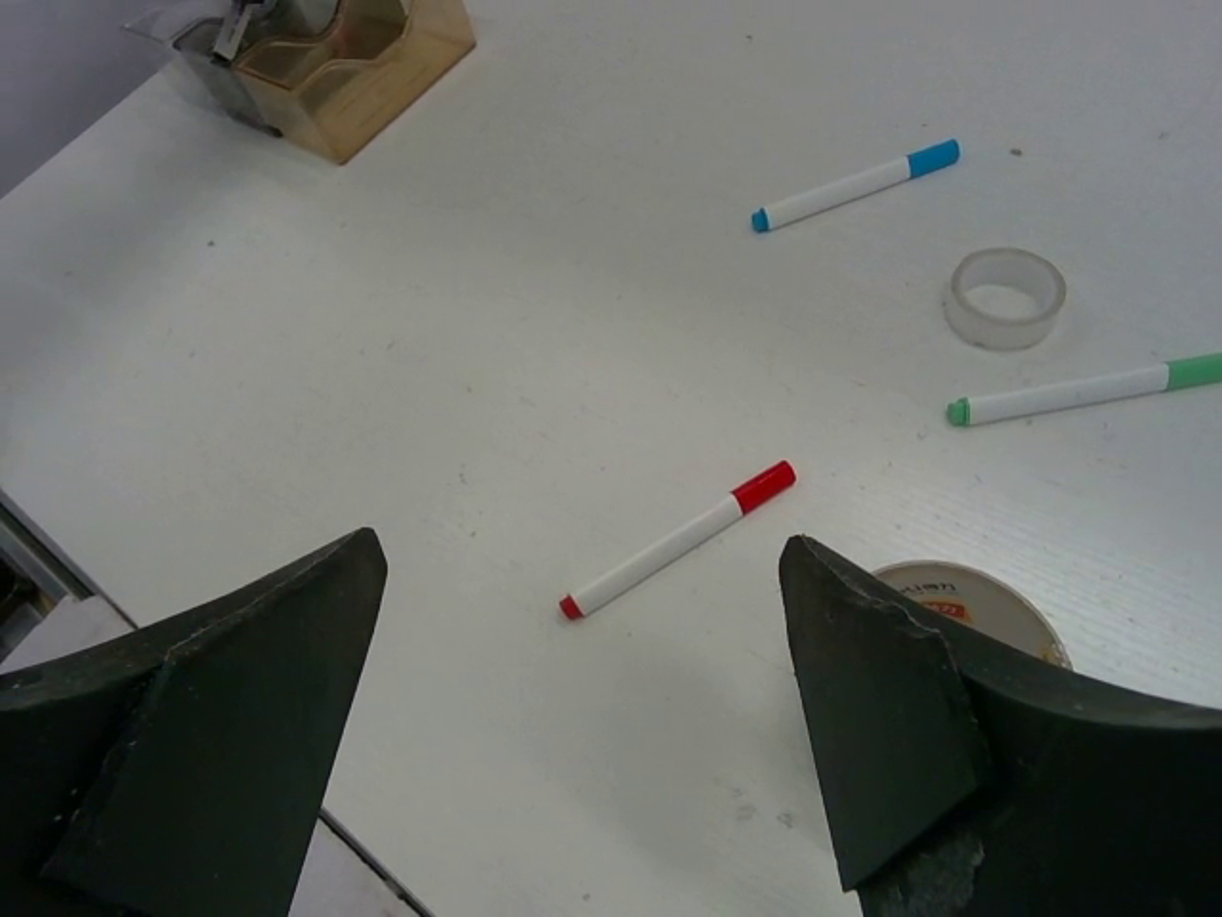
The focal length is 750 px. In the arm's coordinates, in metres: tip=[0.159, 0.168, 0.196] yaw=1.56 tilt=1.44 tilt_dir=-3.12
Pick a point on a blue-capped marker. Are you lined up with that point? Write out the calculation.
Blue-capped marker: at (919, 163)
Where the gripper would land if it went straight down: (694, 742)
Gap right in the picture ≈ 0.147 m
Gap up in the picture ≈ 0.306 m
Picture right, in the arm's axes = (cos(yaw), sin(yaw)) = (cos(1.56), sin(1.56)) = (0.011, 1.000)
Picture up, in the arm's axes = (-sin(yaw), cos(yaw)) = (-1.000, 0.011)
Move = gap right × picture right + gap up × picture up = 0.147 × (0.011, 1.000) + 0.306 × (-1.000, 0.011) = (-0.304, 0.150) m
Target = tip + move = (0.159, 0.168) + (-0.304, 0.150) = (-0.145, 0.318) m
Length of the move = √((-0.304)² + 0.150²) = 0.339 m
Lined up (within 0.02 m)? 0.339 ≥ 0.02, so no
